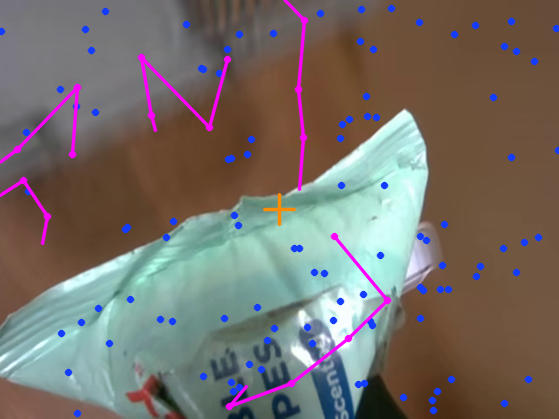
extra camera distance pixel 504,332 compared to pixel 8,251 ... 285 mm
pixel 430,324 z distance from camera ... 775 mm
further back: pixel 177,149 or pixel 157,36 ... Pixel 177,149
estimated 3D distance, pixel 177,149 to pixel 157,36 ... 127 mm
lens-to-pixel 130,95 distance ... 428 mm
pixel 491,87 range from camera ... 466 mm
